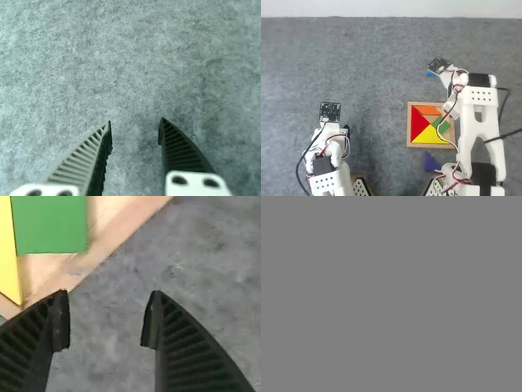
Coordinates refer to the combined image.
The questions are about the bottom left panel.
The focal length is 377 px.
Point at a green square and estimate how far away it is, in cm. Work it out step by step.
Pixel: (48, 218)
Edges: (13, 220), (86, 216)
Span in pixels = √((86 - 13)² + (220 - 216)²) = 73 px
Real span ≈ 3.5 cm
Depth = focal length · real span / span in pixels = 377 · 3.5 / 73 = 18.1 cm
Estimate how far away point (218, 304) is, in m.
0.221
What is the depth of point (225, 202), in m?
0.198
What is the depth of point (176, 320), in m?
0.113
